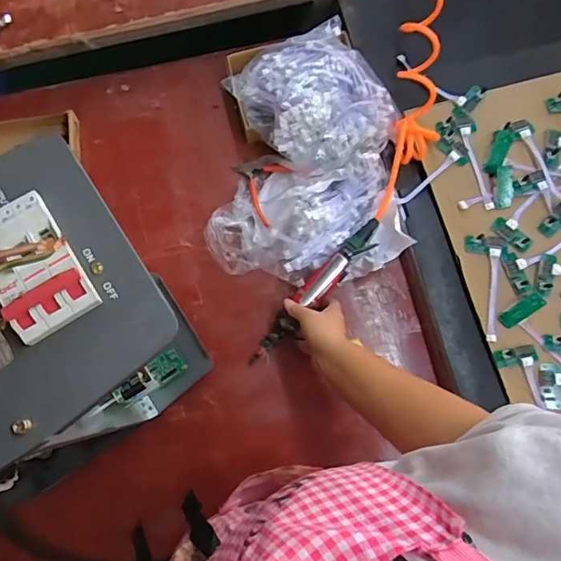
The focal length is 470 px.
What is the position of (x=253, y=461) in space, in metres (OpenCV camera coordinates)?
(-0.040, 0.271, 0.699)

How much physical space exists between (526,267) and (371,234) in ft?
0.755

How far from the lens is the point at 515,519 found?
0.751 ft

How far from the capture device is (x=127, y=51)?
1.155m

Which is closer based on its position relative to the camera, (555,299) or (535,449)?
(535,449)

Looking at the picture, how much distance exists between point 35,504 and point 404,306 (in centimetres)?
60.9

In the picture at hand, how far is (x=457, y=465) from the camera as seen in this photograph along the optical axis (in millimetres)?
268

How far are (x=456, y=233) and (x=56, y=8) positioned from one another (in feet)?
2.398

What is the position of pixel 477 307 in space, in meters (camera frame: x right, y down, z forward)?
(0.290, 0.040, 0.706)

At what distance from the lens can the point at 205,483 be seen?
688 mm

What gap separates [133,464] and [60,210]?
18.57 inches

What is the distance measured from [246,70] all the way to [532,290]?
559mm

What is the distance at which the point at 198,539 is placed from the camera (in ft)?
1.378

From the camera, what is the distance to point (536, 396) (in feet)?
2.222

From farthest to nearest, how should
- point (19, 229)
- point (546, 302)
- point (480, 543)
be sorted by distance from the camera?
1. point (546, 302)
2. point (19, 229)
3. point (480, 543)

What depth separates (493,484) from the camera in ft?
0.794

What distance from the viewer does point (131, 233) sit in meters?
0.763

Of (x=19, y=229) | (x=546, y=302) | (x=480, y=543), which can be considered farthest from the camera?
(x=546, y=302)

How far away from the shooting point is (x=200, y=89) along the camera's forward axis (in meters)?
0.822

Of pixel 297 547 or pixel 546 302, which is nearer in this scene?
pixel 297 547

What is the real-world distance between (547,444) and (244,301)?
544 mm

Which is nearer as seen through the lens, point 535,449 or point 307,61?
point 535,449

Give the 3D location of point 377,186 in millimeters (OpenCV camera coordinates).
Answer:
(152, -149, 750)
